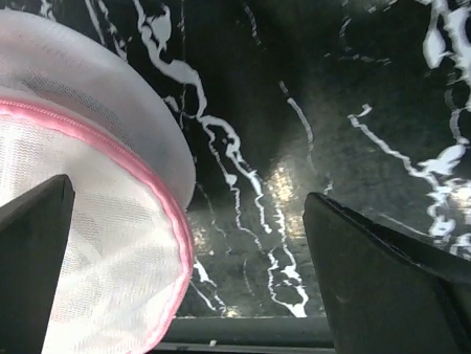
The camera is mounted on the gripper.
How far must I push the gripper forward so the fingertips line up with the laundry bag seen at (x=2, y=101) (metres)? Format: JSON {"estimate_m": 0.019}
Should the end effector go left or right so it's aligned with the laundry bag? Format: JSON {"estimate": "left"}
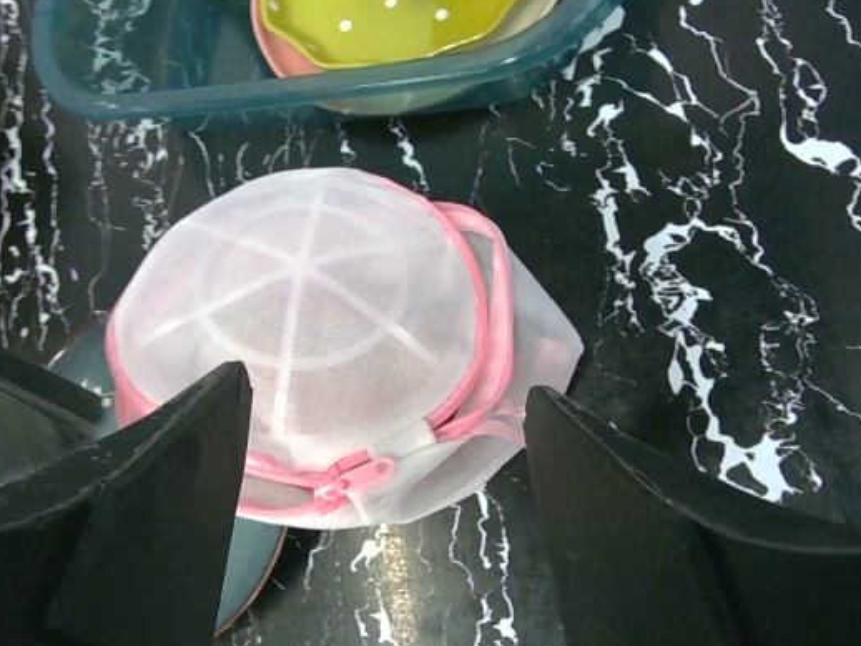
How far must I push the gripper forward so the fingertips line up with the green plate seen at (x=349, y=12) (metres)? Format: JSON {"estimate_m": 0.316}
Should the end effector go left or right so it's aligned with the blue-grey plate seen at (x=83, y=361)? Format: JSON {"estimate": "left"}
